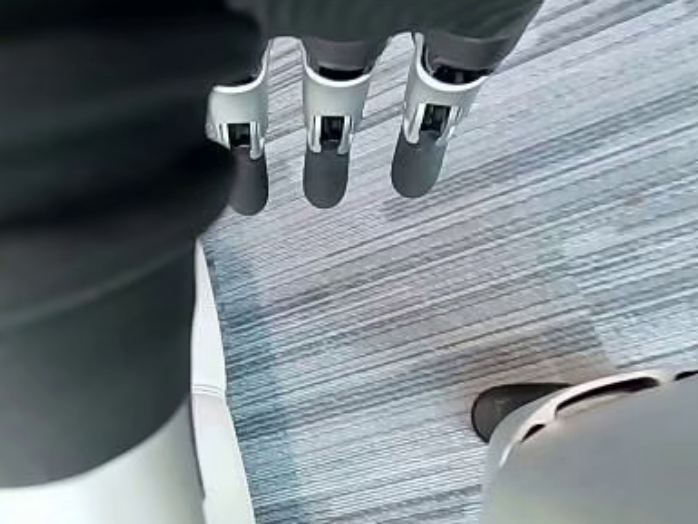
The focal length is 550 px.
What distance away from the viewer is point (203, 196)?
61 millimetres

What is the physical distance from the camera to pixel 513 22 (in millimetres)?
93

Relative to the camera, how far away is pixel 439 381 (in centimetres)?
59.6

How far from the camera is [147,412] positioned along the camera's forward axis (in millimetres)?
62

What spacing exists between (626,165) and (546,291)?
0.15m

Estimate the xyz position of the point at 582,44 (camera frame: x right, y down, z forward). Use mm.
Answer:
(251, -236, 617)

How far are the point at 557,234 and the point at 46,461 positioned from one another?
59.0 centimetres

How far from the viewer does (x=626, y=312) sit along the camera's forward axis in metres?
0.56

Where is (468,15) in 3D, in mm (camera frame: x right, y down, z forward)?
(18, -37, 83)

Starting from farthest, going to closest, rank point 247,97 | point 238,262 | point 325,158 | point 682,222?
1. point 238,262
2. point 682,222
3. point 325,158
4. point 247,97

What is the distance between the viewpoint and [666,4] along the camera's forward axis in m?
0.60

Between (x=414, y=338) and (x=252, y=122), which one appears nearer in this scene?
(x=252, y=122)

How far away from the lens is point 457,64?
0.12m

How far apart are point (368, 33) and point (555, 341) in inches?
21.24

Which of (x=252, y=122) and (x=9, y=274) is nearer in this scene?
(x=9, y=274)

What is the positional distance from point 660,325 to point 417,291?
0.23 metres

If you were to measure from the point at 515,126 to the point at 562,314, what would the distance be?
209 mm

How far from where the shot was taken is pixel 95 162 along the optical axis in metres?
0.05

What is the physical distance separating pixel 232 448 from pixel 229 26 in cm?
54.4

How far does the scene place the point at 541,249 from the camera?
1.940 feet

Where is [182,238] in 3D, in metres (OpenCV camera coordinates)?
(-0.019, -0.003, 0.059)

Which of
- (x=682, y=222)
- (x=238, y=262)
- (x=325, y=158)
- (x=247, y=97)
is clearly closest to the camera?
(x=247, y=97)

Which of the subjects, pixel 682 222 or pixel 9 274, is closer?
pixel 9 274
